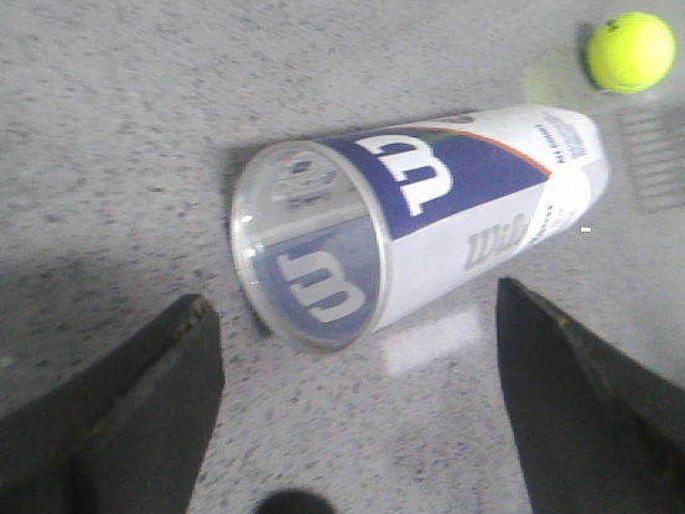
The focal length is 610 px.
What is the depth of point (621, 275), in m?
0.469
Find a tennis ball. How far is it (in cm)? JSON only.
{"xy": [633, 47], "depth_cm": 48.7}
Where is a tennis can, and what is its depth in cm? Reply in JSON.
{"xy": [476, 195], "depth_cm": 22.2}
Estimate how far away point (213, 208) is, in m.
0.229
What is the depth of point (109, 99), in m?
0.211
